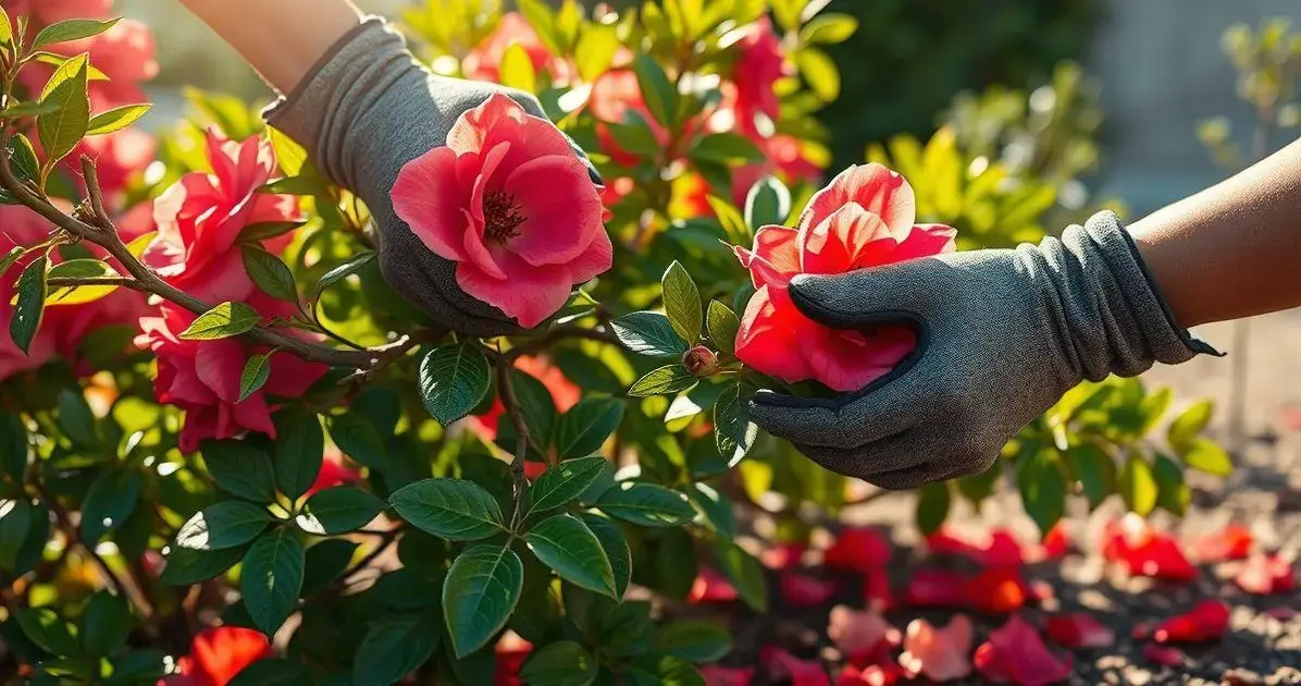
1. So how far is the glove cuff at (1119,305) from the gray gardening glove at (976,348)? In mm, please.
~91 mm.
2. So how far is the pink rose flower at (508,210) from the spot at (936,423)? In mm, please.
~243 mm.
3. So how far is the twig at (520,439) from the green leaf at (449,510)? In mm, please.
~129 mm.
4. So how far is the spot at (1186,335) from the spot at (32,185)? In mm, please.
~606 mm.
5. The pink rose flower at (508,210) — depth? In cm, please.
~93.1 cm.
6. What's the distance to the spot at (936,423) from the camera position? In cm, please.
~91.5 cm.
